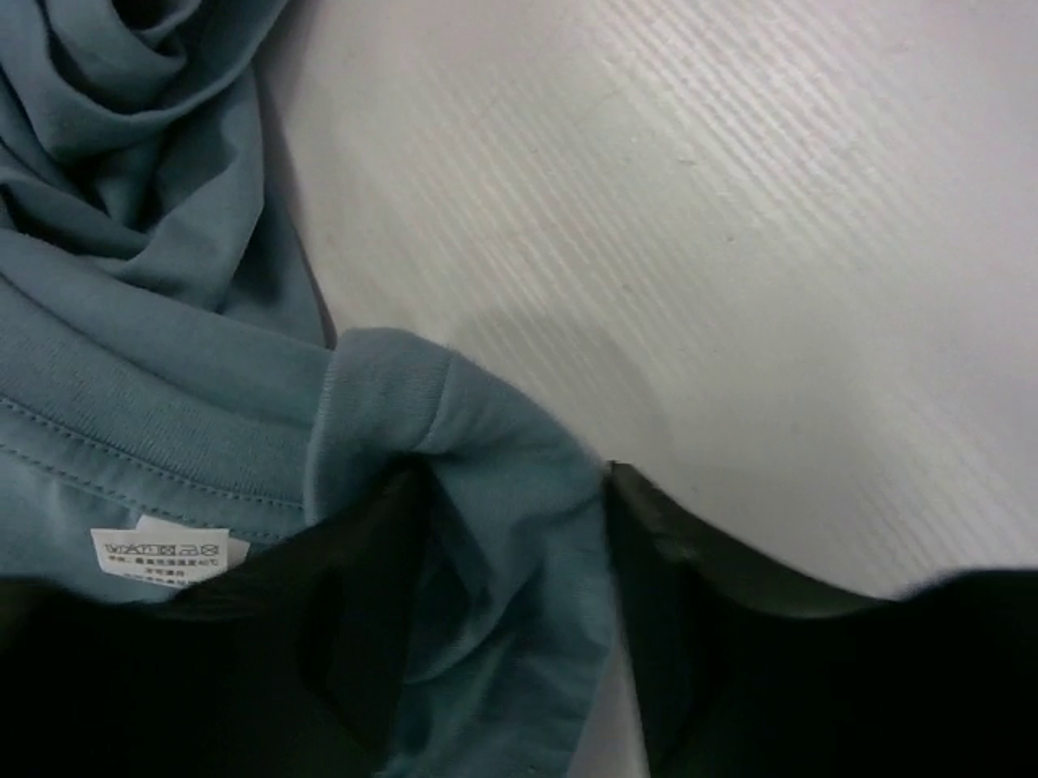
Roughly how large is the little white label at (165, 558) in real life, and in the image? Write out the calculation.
Real size ≈ 2.8 cm
Opposite edges: (98, 558), (227, 558)
Size in pixels = 227 - 98 = 129 px
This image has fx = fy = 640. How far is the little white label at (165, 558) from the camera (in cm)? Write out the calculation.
Depth = focal length * real size / size in pixels = 640 * 2.8 / 129 = 13.9 cm
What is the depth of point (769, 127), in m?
0.135
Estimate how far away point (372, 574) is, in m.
0.097
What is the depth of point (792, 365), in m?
0.137
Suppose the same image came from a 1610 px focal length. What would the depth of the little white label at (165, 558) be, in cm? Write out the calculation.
Depth = focal length * real size / size in pixels = 1610 * 2.8 / 129 = 34.9 cm
